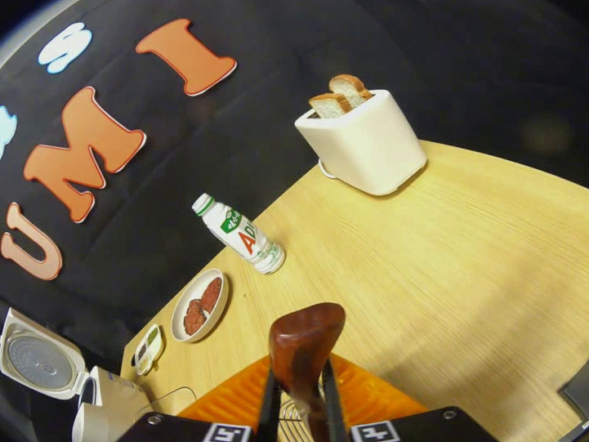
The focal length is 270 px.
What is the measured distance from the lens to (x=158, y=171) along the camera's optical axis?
0.640 meters

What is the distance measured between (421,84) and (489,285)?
78.1 centimetres

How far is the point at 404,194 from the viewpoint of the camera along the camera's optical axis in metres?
0.384

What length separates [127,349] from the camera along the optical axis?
729 mm

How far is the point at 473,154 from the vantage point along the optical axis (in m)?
0.328

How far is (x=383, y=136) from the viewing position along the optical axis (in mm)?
326

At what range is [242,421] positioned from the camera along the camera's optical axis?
0.068m

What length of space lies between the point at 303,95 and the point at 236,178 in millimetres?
324

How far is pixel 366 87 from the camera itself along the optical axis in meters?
0.670

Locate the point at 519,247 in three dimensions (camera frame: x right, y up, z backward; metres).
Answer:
(0.233, -0.024, -0.196)

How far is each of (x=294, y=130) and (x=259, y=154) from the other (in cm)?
12.4

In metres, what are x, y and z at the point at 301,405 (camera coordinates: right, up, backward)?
(0.003, -0.105, -0.102)

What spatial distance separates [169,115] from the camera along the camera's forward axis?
582mm

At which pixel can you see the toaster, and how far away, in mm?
[364,144], 330 mm

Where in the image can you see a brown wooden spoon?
(304, 349)

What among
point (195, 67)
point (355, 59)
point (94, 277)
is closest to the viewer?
point (195, 67)

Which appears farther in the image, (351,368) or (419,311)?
(419,311)

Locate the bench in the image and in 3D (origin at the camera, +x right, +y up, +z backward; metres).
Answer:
(467, 268), at (0.184, -0.053, -0.231)

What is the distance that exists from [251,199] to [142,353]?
0.616 meters

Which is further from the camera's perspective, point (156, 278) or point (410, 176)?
point (156, 278)
